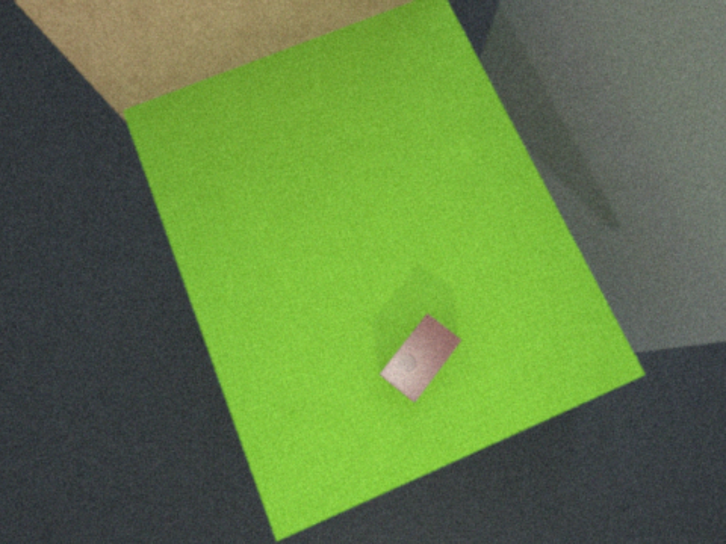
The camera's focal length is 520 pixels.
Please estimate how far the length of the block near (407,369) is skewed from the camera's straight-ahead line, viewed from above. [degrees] 41
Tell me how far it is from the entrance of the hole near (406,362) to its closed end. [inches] 0.4
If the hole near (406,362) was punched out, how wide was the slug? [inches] 1.2
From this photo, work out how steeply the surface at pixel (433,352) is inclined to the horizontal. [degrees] 0
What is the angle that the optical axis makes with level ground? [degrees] 78
